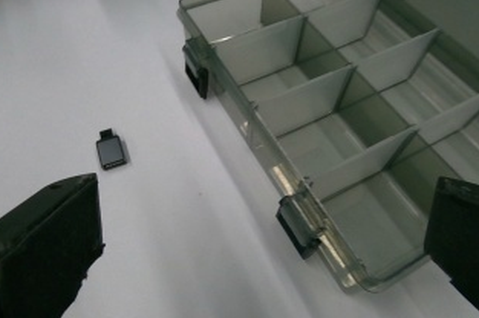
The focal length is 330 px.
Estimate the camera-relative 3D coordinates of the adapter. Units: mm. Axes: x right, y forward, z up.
(-69, 195, 5)
